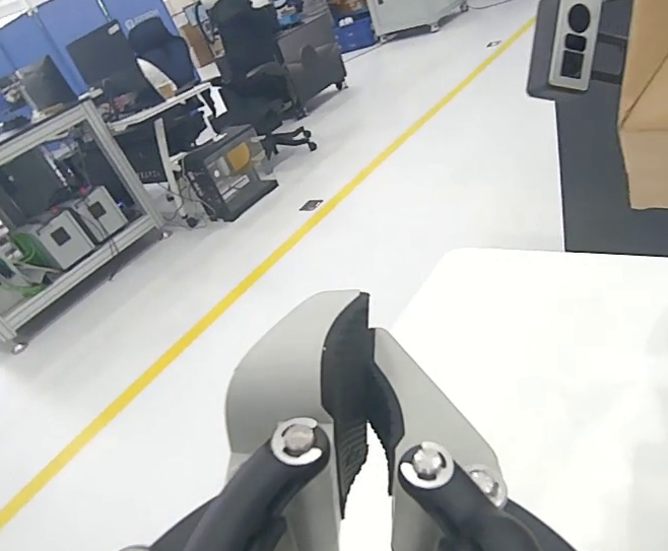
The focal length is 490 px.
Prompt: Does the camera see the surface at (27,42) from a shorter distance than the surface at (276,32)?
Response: no

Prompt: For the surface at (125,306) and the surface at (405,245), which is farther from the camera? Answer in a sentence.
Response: Between the surface at (125,306) and the surface at (405,245), the more distant from the lens is the surface at (125,306).

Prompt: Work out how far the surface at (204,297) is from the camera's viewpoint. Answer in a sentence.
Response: Relative to the camera, the surface at (204,297) sits at a depth of 248 centimeters.

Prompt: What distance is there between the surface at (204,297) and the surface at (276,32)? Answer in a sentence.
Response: A straight line from the surface at (204,297) to the surface at (276,32) would be 257 centimeters long.

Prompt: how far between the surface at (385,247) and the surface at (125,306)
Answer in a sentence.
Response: The surface at (385,247) and the surface at (125,306) sit about 148 centimeters from each other.

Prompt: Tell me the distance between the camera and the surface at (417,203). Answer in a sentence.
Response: The distance between the lens and the surface at (417,203) is 252 centimeters.

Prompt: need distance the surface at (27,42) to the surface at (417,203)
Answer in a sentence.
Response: The surface at (417,203) lies at a distance from the surface at (27,42) of about 522 centimeters.

